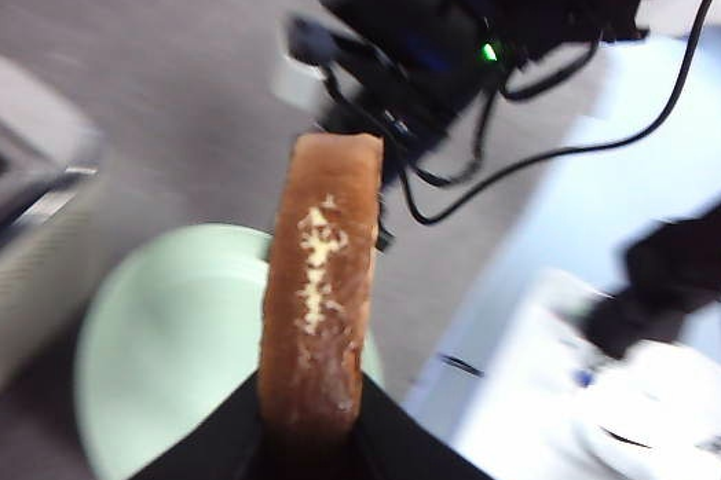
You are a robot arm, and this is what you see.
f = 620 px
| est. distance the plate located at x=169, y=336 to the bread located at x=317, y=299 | 0.39m. |
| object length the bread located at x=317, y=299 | 0.05m. |
